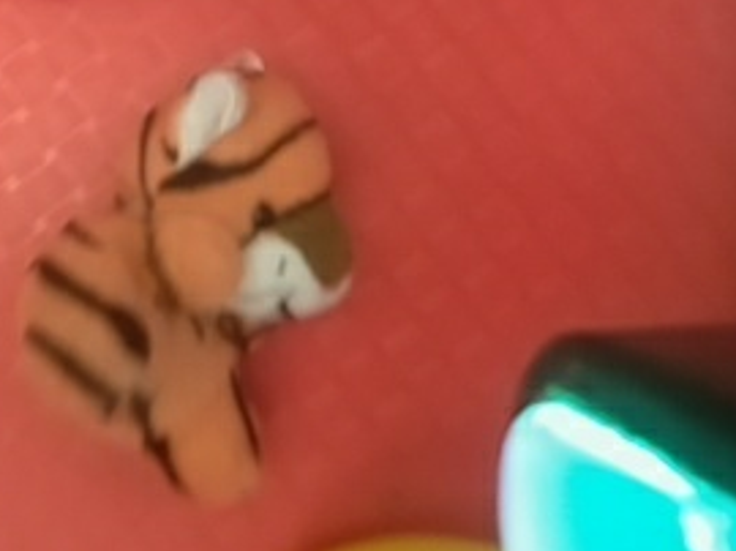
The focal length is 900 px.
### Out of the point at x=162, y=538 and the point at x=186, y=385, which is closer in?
the point at x=186, y=385

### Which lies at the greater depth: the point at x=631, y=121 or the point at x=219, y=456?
the point at x=631, y=121

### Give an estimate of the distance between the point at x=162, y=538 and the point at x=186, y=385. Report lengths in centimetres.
~3.8 cm

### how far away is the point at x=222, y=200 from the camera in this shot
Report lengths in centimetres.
~11.6 cm

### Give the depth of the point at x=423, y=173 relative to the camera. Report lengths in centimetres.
~15.5 cm

